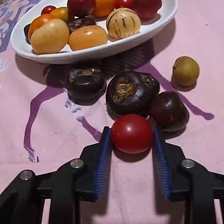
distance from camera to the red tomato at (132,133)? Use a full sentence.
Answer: From where the picture was taken, the red tomato at (132,133) is about 0.109 meters away.
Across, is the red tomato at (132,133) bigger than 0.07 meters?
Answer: Nope.
